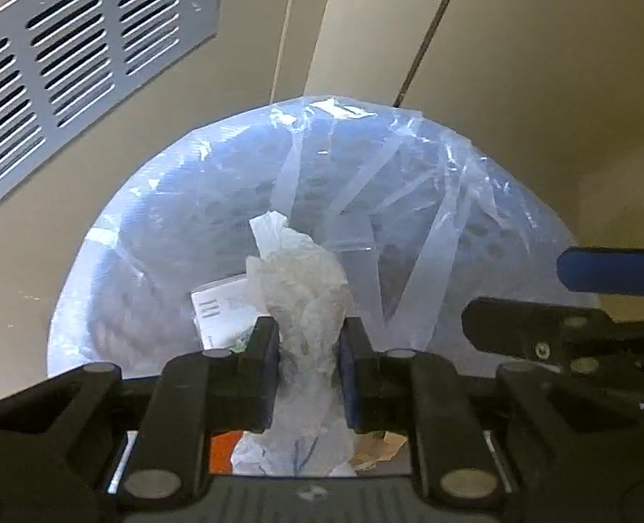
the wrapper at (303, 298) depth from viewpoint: 0.155 m
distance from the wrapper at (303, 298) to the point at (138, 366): 0.130 m
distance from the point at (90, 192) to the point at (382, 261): 0.172 m
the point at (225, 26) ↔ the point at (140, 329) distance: 0.153 m
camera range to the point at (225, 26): 0.242 m
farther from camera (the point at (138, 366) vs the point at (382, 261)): the point at (382, 261)
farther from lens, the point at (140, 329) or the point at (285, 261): the point at (140, 329)
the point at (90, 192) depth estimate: 0.242 m
